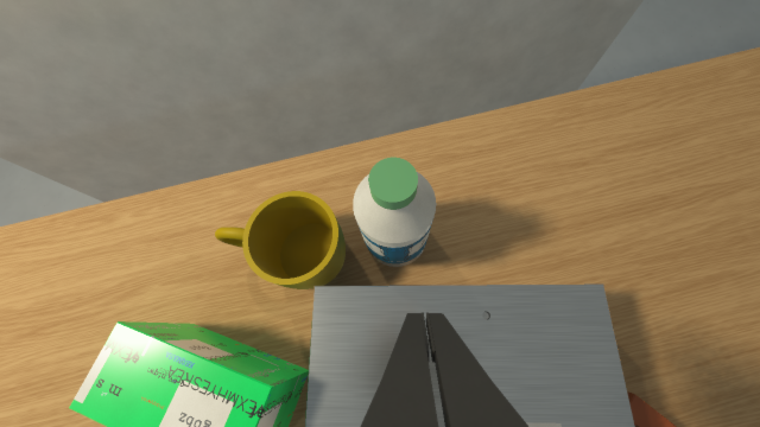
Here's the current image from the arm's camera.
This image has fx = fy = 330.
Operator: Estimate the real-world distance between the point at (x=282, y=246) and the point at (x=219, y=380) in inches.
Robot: 5.3 inches
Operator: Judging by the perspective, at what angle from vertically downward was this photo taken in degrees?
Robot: 20 deg
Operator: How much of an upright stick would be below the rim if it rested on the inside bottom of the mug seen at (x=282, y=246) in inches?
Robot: 2.4 inches
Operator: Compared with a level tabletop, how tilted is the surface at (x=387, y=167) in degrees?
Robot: 0 deg
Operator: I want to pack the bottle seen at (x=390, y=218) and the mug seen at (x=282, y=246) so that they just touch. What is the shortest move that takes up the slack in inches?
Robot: 0.6 inches
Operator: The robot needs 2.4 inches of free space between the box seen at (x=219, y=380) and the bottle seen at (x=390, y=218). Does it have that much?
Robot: Yes
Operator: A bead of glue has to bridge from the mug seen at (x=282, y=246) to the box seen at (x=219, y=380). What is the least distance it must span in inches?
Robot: 2.3 inches
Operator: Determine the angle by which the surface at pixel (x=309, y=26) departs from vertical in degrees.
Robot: 0 deg
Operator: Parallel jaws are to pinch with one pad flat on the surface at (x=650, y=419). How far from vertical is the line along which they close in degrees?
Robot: 0 deg
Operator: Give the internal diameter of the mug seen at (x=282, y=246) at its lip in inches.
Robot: 2.6 inches
